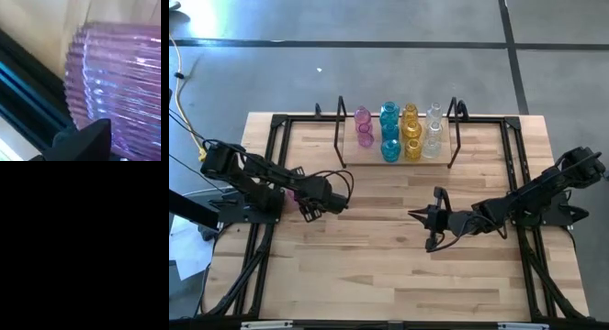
Could you check which is nearer to the camera, the surface at 41,60 or the surface at 129,104?
Of the surface at 129,104 and the surface at 41,60, the one nearer the lens is the surface at 129,104.
Could you check which is nearer to the camera, the surface at 56,4 or the surface at 85,120?
Of the surface at 85,120 and the surface at 56,4, the one nearer the lens is the surface at 85,120.
Could you check which is nearer to the camera, the surface at 109,8 or the surface at 139,39?
Of the surface at 139,39 and the surface at 109,8, the one nearer the lens is the surface at 139,39.
Between the surface at 86,142 and the surface at 129,104, how far is it?
The straight-line distance between the surface at 129,104 and the surface at 86,142 is 0.035 m.
What's the range from the camera to the surface at 86,142?
Looking through the camera, the surface at 86,142 is about 0.085 m away.
Distance from the surface at 109,8 to the surface at 85,120?
Taking depth into account, the surface at 85,120 and the surface at 109,8 are 0.059 m apart.
How far would I have to move to get from the surface at 41,60 to the surface at 139,39 in a straight line?
The surface at 41,60 and the surface at 139,39 sit about 0.125 m from each other.
